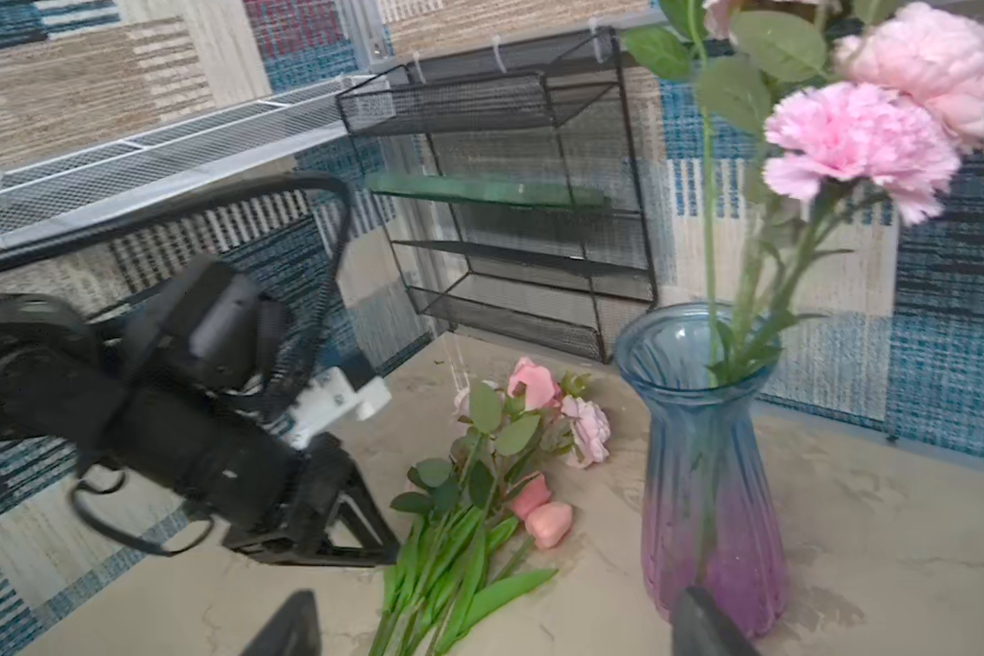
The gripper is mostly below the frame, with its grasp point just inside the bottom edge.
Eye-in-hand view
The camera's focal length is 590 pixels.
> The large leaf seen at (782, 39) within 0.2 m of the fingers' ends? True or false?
False.
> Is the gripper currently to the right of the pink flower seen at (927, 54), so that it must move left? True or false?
False.
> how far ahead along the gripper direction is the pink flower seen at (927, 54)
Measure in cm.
Around 22.4 cm forward.
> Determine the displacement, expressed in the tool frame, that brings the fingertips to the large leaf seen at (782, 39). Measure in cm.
The gripper should go 14.2 cm right, 6.4 cm up and 26.1 cm forward.
